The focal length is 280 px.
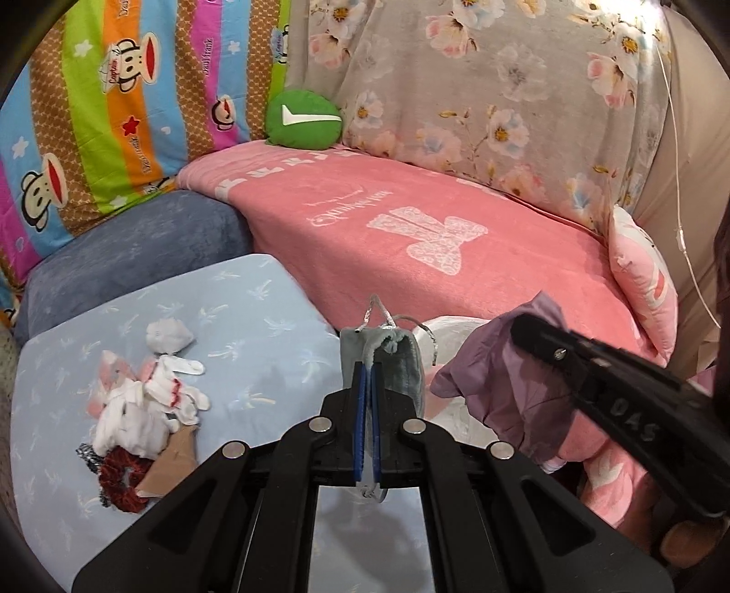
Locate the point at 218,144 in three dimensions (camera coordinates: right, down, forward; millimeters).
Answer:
(-589, -597, 846)

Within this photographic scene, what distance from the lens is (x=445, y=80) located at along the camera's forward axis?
73.0 centimetres

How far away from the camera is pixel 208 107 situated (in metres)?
0.698

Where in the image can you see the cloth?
(507, 383)

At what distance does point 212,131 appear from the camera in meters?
0.785

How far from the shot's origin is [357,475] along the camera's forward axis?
6.5 centimetres

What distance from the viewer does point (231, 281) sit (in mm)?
446

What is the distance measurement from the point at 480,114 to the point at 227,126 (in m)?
0.924

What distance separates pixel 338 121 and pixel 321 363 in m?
1.120

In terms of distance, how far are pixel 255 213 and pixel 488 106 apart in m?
0.811

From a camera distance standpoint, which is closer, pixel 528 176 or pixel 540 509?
pixel 540 509

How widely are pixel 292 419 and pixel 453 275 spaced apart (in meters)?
0.343

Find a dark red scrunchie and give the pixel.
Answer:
(121, 475)

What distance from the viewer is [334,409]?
0.089 meters

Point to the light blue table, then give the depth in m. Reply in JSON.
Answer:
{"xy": [256, 329], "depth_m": 0.377}

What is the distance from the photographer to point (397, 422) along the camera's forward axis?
84 millimetres

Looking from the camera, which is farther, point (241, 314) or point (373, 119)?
point (373, 119)

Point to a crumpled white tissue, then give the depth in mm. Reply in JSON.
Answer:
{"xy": [167, 335], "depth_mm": 290}

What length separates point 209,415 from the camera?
266mm

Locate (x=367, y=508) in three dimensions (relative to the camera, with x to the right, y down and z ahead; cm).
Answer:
(-0.4, 20.6, 22.0)

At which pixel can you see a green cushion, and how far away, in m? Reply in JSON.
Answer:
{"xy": [303, 121], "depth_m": 0.986}

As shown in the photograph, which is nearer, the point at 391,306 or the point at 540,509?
the point at 540,509

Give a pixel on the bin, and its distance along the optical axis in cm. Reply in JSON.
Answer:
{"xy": [450, 326], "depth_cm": 42.0}
